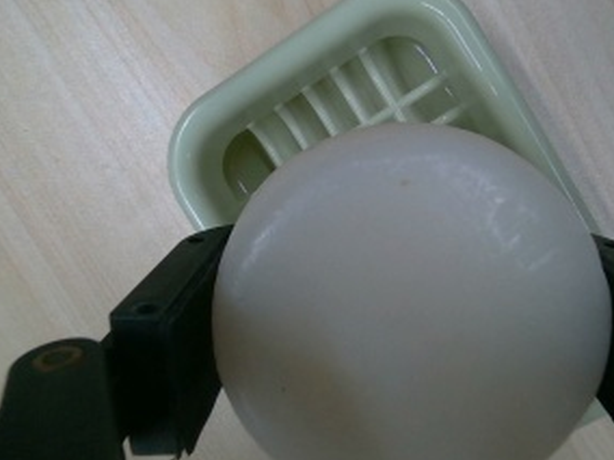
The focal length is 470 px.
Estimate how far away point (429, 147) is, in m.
0.073
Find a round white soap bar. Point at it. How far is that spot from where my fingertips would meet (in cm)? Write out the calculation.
Where the fingertips would meet: pixel (386, 247), depth ≈ 11.2 cm
Round white soap bar: pixel (411, 305), depth ≈ 7.2 cm
Ahead = object depth − fingertip depth = 7.2 − 11.2 = -4.0 cm
Right of the fingertips ≈ 0.1 cm
Down from the fingertips ≈ 0.7 cm
Total distance = √(ahead² + right² + down²) = √((-4.0)² + 0.1² + 0.7²) = 4.1 cm
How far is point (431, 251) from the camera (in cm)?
7.1
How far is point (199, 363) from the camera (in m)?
0.077
